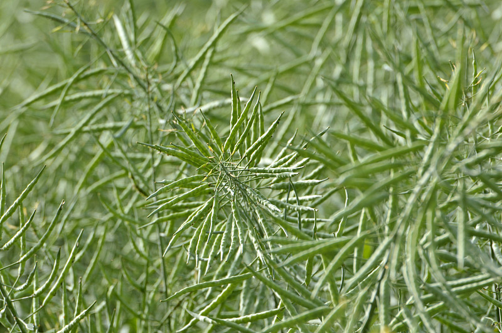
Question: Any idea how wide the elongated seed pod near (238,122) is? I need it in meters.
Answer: 0.005

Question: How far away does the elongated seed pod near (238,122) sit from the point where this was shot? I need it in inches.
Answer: 23.9

